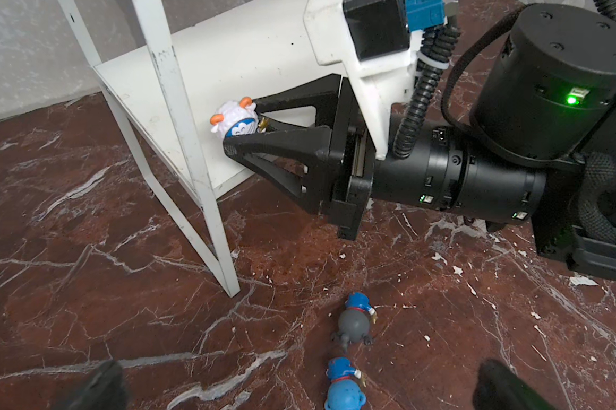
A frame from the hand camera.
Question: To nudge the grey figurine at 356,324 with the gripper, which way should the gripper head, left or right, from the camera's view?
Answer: right

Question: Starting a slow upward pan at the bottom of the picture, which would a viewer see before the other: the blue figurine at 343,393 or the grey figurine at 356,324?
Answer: the blue figurine

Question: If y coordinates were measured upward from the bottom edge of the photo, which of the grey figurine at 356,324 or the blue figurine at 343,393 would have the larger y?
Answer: the grey figurine

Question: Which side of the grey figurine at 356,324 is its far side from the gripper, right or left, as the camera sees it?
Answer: right

